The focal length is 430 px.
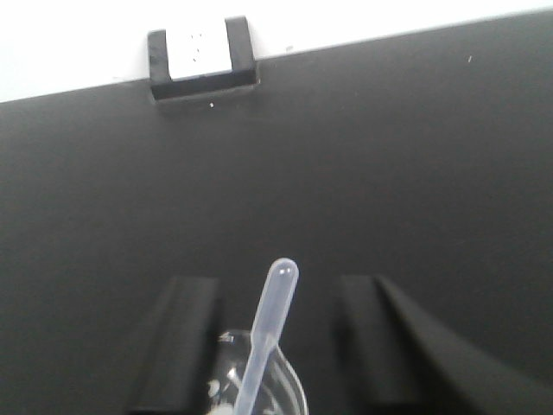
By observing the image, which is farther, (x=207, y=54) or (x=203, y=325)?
(x=207, y=54)

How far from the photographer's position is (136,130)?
0.533 m

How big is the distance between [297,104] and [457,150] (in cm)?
20.0

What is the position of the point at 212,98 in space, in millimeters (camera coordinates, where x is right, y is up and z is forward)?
(-85, 126, 570)

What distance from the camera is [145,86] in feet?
2.085

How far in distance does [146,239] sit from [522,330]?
29.1 centimetres

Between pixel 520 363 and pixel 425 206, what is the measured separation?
142mm

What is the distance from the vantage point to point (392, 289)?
4.16 inches

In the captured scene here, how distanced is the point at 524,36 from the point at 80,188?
0.589 m

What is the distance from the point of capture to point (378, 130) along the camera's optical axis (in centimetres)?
45.2

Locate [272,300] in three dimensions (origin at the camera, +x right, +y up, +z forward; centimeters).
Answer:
(-0.1, -4.2, 16.7)

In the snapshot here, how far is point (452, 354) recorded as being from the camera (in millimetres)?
77

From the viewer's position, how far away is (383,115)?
0.475m

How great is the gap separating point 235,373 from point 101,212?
0.265m

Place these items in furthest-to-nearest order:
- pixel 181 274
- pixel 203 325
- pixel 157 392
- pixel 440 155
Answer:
pixel 440 155
pixel 181 274
pixel 203 325
pixel 157 392

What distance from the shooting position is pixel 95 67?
0.643 m

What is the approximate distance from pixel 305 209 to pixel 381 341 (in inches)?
11.28

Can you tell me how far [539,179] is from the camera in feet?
1.184

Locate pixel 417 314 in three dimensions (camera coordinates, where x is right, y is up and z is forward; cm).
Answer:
(3.1, -2.6, 9.4)

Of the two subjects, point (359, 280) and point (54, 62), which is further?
point (54, 62)

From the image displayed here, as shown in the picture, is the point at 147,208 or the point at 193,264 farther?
the point at 147,208

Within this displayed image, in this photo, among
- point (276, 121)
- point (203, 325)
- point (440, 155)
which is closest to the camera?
point (203, 325)

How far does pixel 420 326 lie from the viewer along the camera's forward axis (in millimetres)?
87
